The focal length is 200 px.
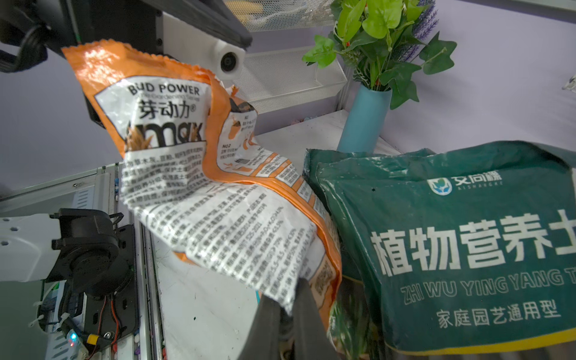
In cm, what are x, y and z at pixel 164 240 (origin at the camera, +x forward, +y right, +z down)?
(7.4, -4.4, 2.2)

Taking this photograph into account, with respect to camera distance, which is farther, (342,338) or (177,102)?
(342,338)

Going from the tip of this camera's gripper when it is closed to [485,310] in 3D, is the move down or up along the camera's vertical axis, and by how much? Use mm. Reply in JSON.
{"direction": "down", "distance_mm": 44}

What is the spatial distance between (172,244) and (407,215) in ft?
0.556

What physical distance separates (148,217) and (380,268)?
0.154 metres

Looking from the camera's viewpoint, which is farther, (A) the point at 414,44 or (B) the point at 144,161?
(A) the point at 414,44

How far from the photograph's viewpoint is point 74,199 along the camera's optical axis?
47.3cm

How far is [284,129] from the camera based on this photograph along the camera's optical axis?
0.700 metres

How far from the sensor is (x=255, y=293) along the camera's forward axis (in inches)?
14.62

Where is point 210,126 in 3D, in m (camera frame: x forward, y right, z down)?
(0.096, -0.035, -0.022)

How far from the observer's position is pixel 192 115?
3.37 inches

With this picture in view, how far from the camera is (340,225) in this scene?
0.173 m

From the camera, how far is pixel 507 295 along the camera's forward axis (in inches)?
6.05

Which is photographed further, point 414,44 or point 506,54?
point 506,54

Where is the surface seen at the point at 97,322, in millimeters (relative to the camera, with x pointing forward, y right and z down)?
(320, -297, 216)

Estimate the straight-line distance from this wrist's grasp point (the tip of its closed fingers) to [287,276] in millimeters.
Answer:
27

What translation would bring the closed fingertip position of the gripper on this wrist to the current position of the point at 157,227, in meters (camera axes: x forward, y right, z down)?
(-0.020, -0.048, -0.033)

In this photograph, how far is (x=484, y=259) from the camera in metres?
0.157

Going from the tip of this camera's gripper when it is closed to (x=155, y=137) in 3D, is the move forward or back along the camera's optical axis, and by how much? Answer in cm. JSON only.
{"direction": "back", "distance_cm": 1.9}

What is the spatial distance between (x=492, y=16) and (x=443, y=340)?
1.793 feet

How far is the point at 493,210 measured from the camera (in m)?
0.163

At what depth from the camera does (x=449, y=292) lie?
15.6 cm

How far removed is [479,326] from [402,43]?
39.5 centimetres

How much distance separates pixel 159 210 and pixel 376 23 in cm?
36.1

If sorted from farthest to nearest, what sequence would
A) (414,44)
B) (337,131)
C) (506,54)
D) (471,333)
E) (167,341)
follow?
(337,131), (506,54), (414,44), (167,341), (471,333)

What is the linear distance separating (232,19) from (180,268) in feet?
1.340

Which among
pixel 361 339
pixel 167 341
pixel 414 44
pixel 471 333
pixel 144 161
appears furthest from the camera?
pixel 414 44
